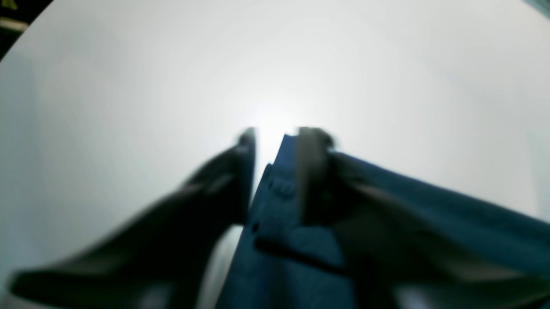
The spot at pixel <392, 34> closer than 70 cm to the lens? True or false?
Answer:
True
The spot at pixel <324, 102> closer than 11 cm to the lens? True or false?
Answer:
False
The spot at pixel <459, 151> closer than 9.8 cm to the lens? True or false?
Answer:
False
